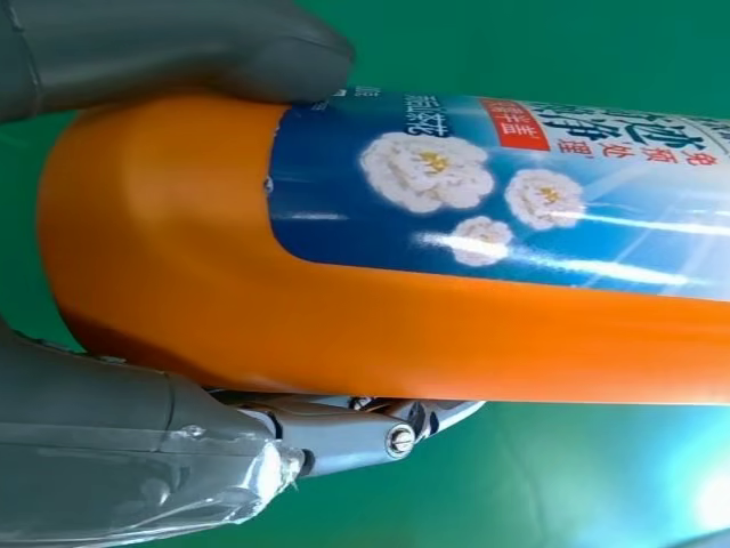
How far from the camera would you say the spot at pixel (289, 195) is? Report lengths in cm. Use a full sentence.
In camera coordinates, the spot at pixel (289, 195) has a depth of 8.8 centimeters.
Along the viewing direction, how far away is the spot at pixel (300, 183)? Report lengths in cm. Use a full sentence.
The camera is separated from the spot at pixel (300, 183) by 8.9 centimeters.
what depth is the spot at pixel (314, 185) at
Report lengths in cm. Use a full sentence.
The distance between the lens and the spot at pixel (314, 185) is 8.9 centimeters.
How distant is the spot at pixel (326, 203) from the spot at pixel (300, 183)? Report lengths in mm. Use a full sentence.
The direct distance between the spot at pixel (300, 183) and the spot at pixel (326, 203) works out to 6 millimeters.
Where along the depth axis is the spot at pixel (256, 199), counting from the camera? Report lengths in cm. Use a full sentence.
Along the camera's viewing axis, the spot at pixel (256, 199) is 8.7 centimeters out.
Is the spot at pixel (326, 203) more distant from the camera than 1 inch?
Yes
